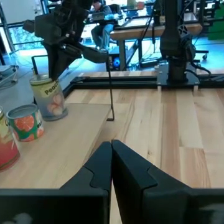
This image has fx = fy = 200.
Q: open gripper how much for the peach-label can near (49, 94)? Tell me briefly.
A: Somewhere near 6.6 centimeters.
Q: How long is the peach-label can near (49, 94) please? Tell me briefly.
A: It measures roughly 11.2 centimeters.
